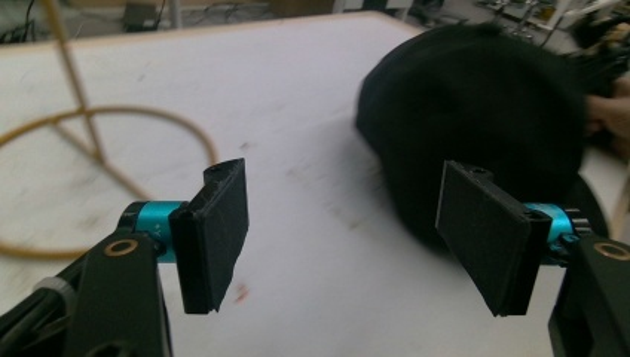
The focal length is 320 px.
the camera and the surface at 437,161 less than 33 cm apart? Yes.
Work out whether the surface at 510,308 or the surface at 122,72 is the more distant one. The surface at 122,72.
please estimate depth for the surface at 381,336 19 cm.
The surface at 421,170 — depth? 23 cm.
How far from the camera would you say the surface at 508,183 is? 21 cm.
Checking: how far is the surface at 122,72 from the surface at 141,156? 16 cm.
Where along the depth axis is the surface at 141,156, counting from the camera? 27 cm.
